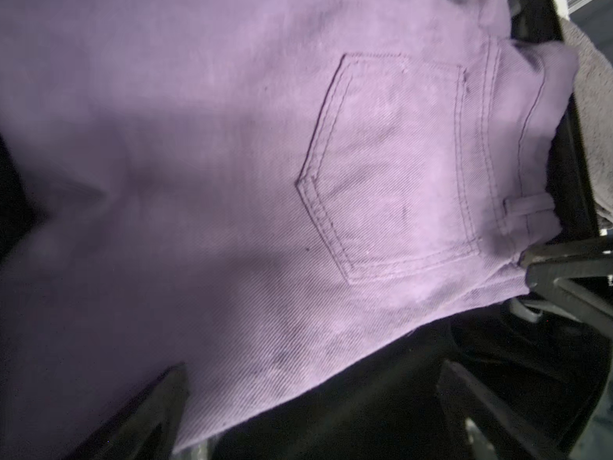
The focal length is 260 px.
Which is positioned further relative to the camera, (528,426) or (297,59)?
(297,59)

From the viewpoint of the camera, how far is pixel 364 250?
0.456 feet

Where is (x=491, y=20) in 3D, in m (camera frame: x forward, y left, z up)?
(0.189, -0.136, 0.143)

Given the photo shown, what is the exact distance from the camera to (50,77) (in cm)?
8.6

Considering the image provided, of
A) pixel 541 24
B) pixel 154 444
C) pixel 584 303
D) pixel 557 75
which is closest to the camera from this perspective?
pixel 154 444

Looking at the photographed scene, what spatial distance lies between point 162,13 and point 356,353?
6.19 inches

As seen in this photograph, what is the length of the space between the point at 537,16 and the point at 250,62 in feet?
0.874

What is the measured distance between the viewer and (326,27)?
12.0 cm

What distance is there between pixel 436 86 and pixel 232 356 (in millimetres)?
177

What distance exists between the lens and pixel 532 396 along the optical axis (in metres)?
0.195

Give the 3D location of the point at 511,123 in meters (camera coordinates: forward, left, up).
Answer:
(0.191, -0.153, 0.074)

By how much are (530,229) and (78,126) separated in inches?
10.89

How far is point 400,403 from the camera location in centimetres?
19.5

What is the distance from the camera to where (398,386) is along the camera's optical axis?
20.0cm

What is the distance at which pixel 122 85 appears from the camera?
0.094m

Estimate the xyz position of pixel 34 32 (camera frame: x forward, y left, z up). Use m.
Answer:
(0.081, 0.082, 0.056)

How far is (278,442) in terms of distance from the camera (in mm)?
161

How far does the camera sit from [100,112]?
94 millimetres

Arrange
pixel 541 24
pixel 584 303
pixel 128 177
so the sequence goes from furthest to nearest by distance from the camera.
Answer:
pixel 541 24, pixel 584 303, pixel 128 177

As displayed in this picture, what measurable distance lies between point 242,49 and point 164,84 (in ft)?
0.110

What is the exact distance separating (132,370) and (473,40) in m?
0.252

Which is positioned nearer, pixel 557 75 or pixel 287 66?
pixel 287 66

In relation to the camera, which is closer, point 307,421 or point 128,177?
point 128,177
